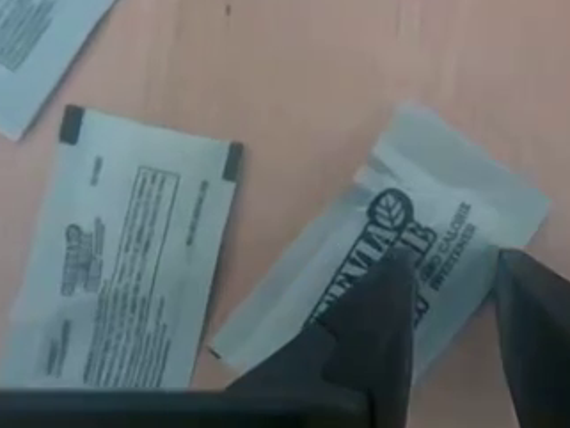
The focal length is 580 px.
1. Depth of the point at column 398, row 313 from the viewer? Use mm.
84 millimeters or so.
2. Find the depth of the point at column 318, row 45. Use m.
Its depth is about 0.108 meters.
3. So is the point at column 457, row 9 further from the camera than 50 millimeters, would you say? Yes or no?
yes
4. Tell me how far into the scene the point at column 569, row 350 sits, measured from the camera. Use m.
Approximately 0.068 meters.
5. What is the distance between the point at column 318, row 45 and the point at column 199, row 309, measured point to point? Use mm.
About 54 millimeters apart.
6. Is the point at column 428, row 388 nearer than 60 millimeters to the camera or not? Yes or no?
no
